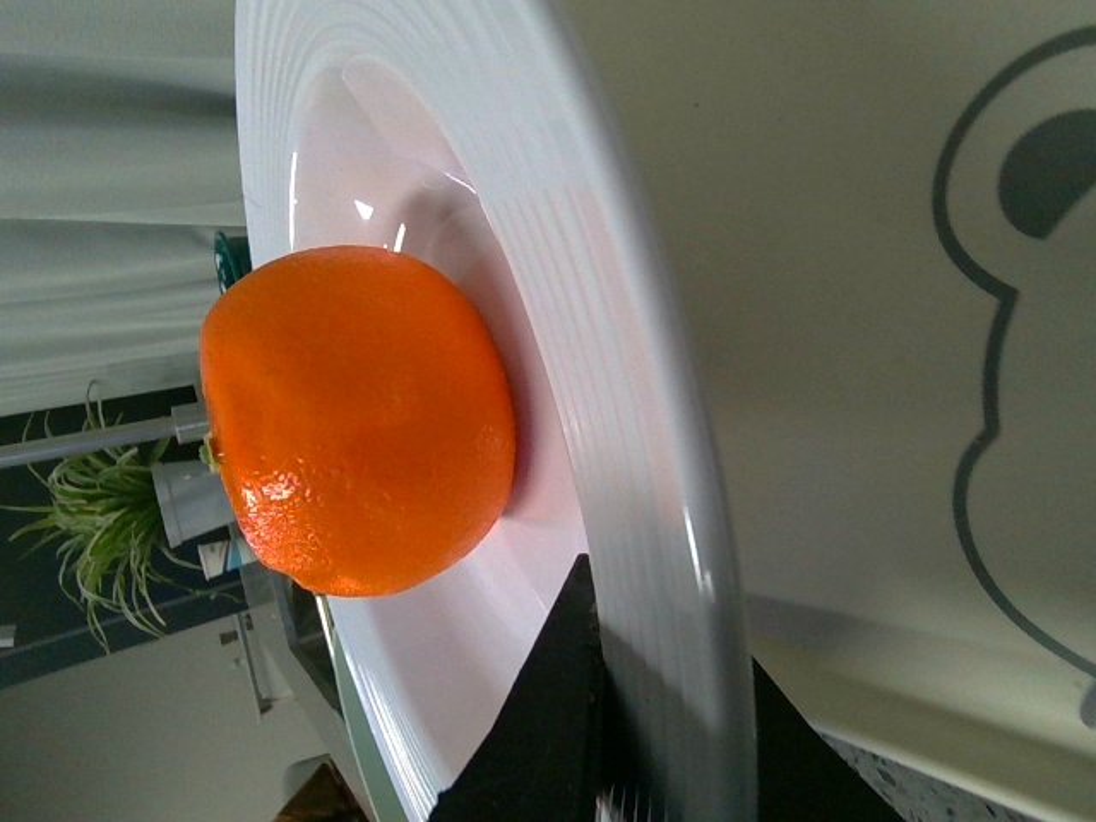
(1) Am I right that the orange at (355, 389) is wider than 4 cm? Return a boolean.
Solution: true
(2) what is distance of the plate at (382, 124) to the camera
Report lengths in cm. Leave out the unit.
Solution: 14.0
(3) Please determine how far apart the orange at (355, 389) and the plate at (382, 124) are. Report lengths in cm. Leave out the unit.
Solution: 5.9
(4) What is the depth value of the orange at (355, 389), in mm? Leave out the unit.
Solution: 120
